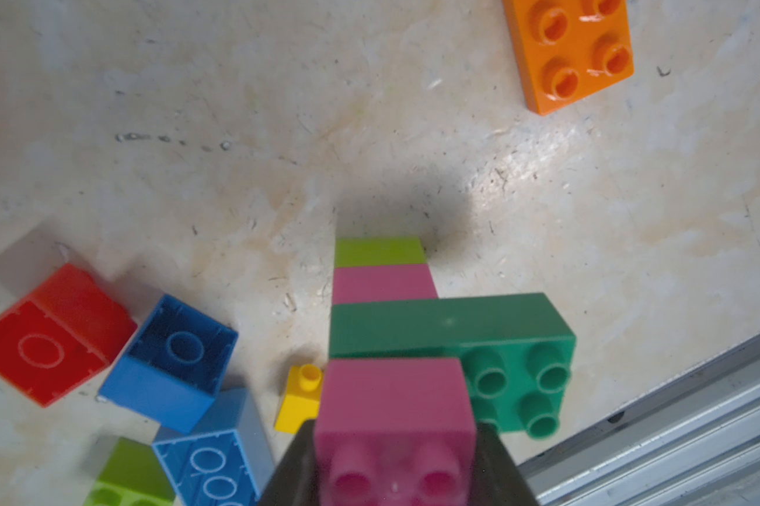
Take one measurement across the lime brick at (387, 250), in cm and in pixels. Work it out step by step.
True size ≈ 3.0 cm
Edge pixels: (335, 253), (423, 249)
Apparent size = √((423 - 335)² + (253 - 249)²) = 88 px
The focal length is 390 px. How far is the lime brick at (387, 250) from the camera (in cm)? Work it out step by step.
Distance from the camera = focal length · true size / apparent size = 390 · 3.0 / 88 = 13.3 cm
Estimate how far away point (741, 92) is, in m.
0.134
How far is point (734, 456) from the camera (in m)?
0.216
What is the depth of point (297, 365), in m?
0.163
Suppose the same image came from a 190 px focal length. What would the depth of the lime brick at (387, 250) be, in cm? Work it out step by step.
Distance from the camera = focal length · true size / apparent size = 190 · 3.0 / 88 = 6.5 cm
